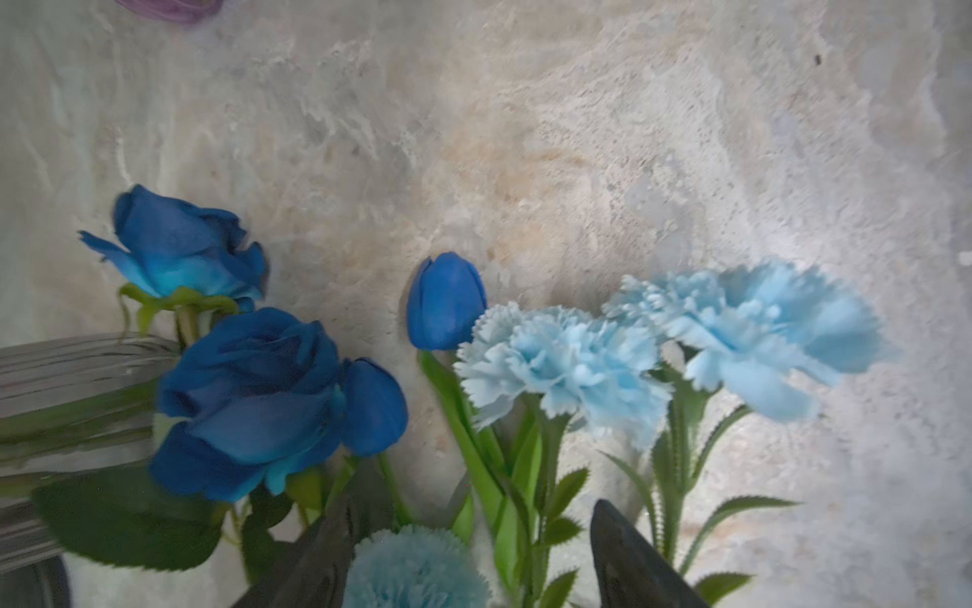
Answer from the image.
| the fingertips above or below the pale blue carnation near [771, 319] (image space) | Below |
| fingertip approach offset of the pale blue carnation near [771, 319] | 17 millimeters |
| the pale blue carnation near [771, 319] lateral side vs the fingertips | Right |
